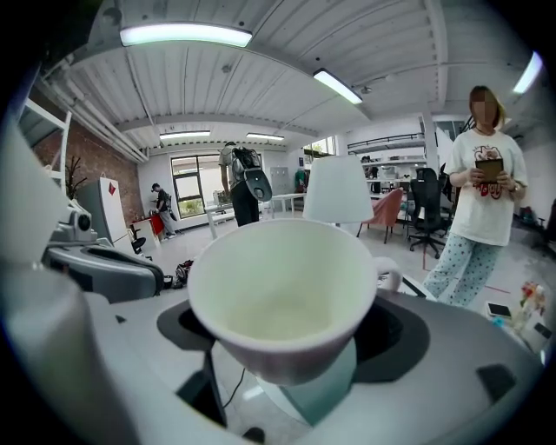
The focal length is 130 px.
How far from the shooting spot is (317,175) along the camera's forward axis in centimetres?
33.3

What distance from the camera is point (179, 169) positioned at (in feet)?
12.14

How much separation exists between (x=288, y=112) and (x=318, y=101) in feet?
2.62

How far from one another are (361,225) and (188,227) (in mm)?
4983

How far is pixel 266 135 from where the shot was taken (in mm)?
3303

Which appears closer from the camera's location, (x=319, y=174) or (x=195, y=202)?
(x=319, y=174)

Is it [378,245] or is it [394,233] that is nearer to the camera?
[378,245]

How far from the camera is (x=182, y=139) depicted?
307.9 cm

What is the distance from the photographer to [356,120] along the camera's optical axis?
2968 mm

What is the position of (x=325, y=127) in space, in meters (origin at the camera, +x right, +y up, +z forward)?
(1.424, 3.096, 3.643)

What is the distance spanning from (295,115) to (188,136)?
316.1 centimetres

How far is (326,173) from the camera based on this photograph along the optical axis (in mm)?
315

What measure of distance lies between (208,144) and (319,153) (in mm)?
4795

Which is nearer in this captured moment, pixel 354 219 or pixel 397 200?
pixel 354 219

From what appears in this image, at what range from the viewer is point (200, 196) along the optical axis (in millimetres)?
4291

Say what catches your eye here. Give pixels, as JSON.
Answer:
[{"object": "handle", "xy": [392, 280]}, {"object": "cup", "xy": [282, 300]}]

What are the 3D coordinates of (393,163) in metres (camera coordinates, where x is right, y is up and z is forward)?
(2.502, 1.299, 2.264)

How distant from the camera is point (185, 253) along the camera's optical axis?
7.500ft
